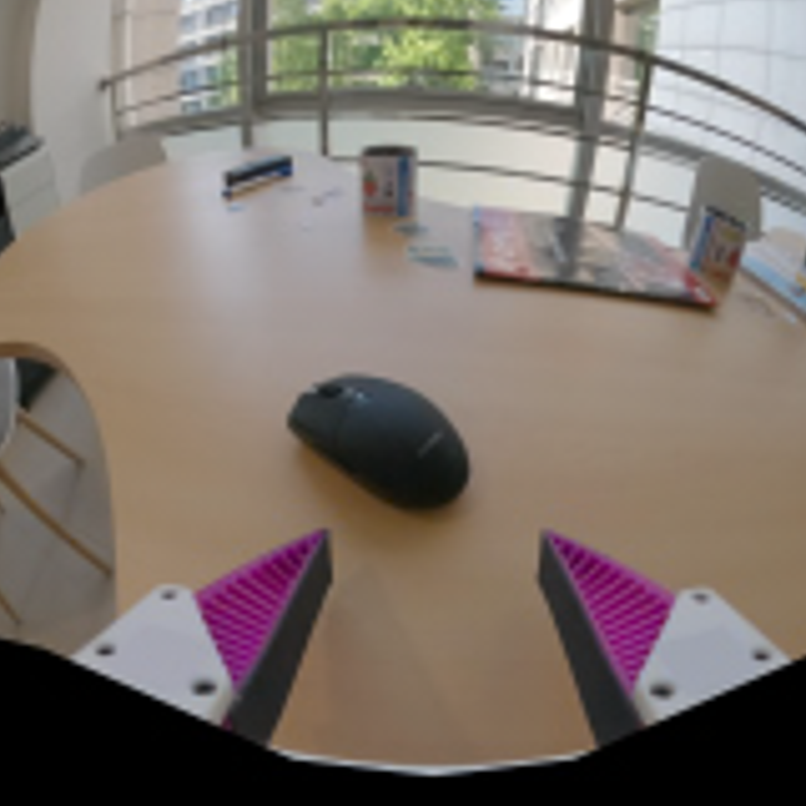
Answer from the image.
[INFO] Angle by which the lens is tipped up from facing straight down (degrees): 45
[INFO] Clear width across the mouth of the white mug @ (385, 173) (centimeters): 6.2
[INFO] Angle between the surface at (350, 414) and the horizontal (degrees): 25
